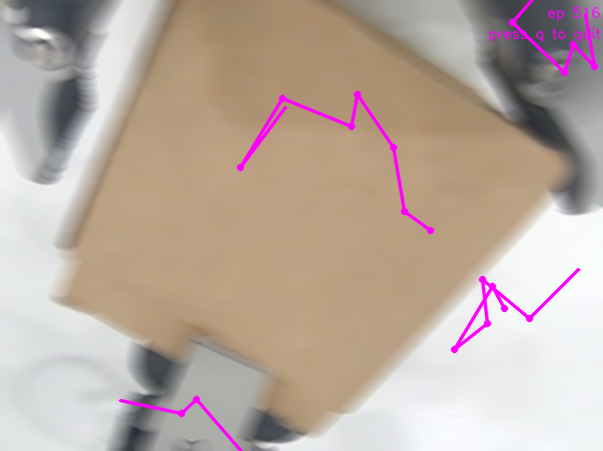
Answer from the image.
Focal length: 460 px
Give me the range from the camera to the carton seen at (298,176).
3.9 in

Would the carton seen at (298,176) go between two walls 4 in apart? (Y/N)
Y

